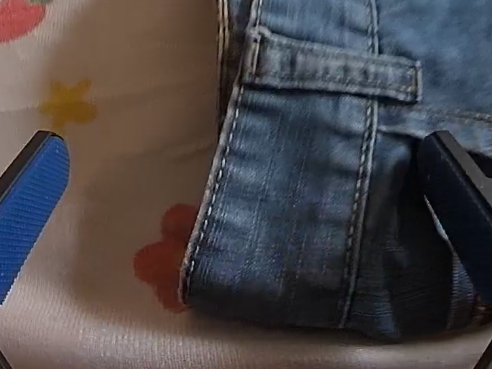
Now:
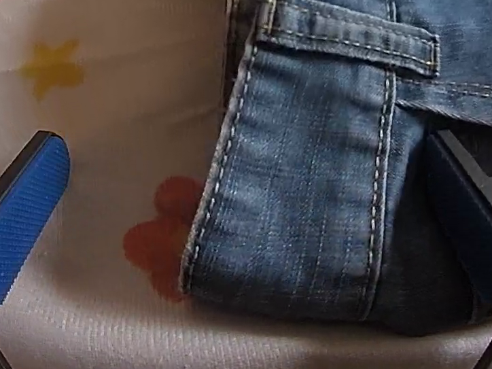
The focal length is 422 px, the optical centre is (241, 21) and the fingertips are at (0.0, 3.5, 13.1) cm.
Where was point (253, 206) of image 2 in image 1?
[242, 226]
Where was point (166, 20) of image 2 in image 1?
[170, 60]
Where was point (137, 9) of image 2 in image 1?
[144, 50]
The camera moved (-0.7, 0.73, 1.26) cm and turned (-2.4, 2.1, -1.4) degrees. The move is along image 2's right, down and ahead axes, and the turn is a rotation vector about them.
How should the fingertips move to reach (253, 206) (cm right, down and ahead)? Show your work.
Same point in image 1: (242, 226)
Lens distortion: large, but it mostly cancels out here
With the camera's turn undone = (242, 226) rotated by (2.4, -2.1, 1.4) degrees = (222, 205)
Disparity in x = 222 - 253 = -31 px
Pixels from centre = 222 - 241 = -19 px
Depth = (focal length * move right - pixels from centre * move ahead) / disparity = (422 * (-0.7) - (-19) * 1.26) / (-31) = (-295.4 - (-23.94)) / (-31) = -271.46 / (-31) = 8.8 cm
Right of the camera ≈ 0.3 cm
Down from the camera ≈ 4.1 cm
From the fingertips = (right, down, depth) - fingertips = (0.3, 4.1, 8.8) - (0.0, 3.5, 13.1) = (0.3, 0.6, -4.3) cm
Between the fingers? maybe
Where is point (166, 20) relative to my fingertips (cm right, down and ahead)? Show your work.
Same point in image 1: (170, 60)
Lens distortion: too large to triangulate
Depth by eye ≈ 14.6 cm
Right of the camera = (x - centre x) * depth / focal length = (166 - 241) * 14.6 / 422 = -2.6 cm
Down from the camera = (y - centre y) * depth / focal length = (20 - 21) * 14.6 / 422 = 0.0 cm
From the fingertips = (right, down, depth) - fingertips = (-2.6, 0.0, 14.6) - (0.0, 3.5, 13.1) = (-2.6, -3.5, 1.5) cm
Between the fingers? no
